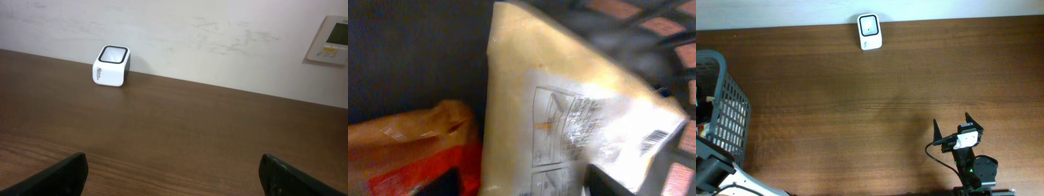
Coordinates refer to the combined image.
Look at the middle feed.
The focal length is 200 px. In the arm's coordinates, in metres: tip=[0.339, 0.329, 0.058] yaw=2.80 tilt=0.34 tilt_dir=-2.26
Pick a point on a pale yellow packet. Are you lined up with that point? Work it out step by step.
Pale yellow packet: pixel (559, 106)
Spot straight below the gripper: (522, 176)
Error right in the picture ≈ 0.017 m
Error up in the picture ≈ 0.035 m
Picture right, in the arm's axes = (cos(yaw), sin(yaw)) = (cos(2.80), sin(2.80)) = (-0.942, 0.335)
Picture up, in the arm's axes = (-sin(yaw), cos(yaw)) = (-0.335, -0.942)
Move = error right * picture right + error up * picture up = 0.017 * (-0.942, 0.335) + 0.035 * (-0.335, -0.942) = (-0.028, -0.027) m
Goal = tip + move = (0.339, 0.329) + (-0.028, -0.027) = (0.311, 0.302) m
Distance to move = sqrt((-0.028)^2 + (-0.027)^2) = 0.039 m
Lined up (within 0.02 m)? 0.039 >= 0.02, so no
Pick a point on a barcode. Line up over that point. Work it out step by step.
Barcode: pixel (654, 141)
Spot straight below the gripper: (522, 176)
Error right in the picture ≈ 0.086 m
Error up in the picture ≈ 0.008 m
Picture right, in the arm's axes = (cos(yaw), sin(yaw)) = (cos(2.80), sin(2.80)) = (-0.942, 0.335)
Picture up, in the arm's axes = (-sin(yaw), cos(yaw)) = (-0.335, -0.942)
Move = error right * picture right + error up * picture up = 0.086 * (-0.942, 0.335) + 0.008 * (-0.335, -0.942) = (-0.084, 0.021) m
Goal = tip + move = (0.339, 0.329) + (-0.084, 0.021) = (0.255, 0.350) m
Distance to move = sqrt((-0.084)^2 + 0.021^2) = 0.087 m
Lined up before the move (within 0.02 m)? 0.087 >= 0.02, so no
